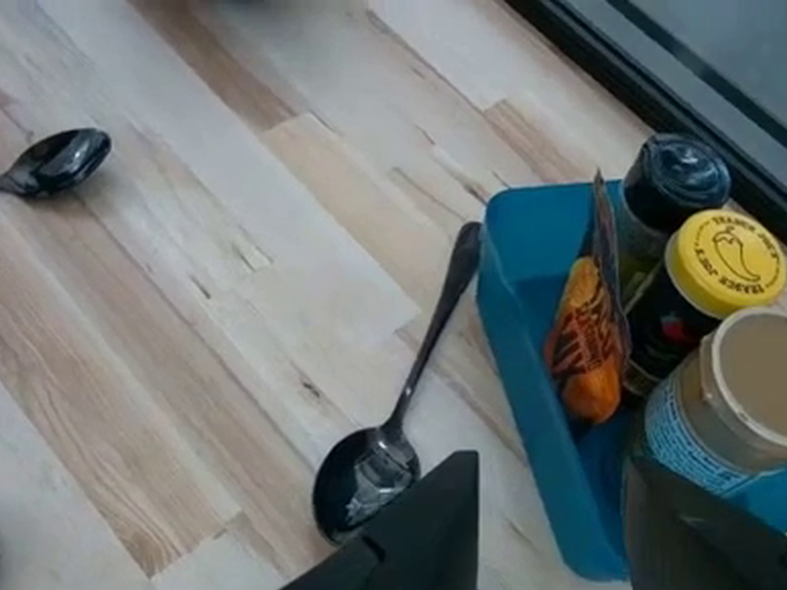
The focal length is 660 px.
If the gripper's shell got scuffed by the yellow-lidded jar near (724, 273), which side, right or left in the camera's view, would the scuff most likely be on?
right

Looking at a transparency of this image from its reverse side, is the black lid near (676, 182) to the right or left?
left

